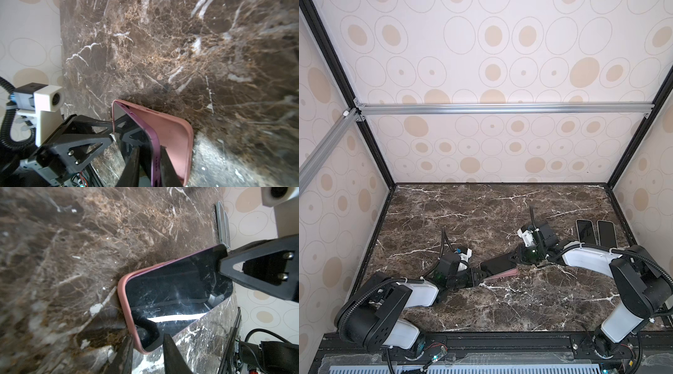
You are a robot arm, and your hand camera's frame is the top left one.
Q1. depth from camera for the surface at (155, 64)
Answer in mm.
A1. It's roughly 141 mm from the lens.

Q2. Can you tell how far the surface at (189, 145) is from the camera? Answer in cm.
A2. About 11.3 cm.

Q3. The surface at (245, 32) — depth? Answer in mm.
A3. About 83 mm.

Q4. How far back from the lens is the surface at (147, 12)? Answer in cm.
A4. I'd say 14.3 cm.

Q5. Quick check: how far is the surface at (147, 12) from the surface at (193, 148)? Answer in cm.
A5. Estimated: 17.1 cm.

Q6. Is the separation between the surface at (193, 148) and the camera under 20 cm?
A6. Yep

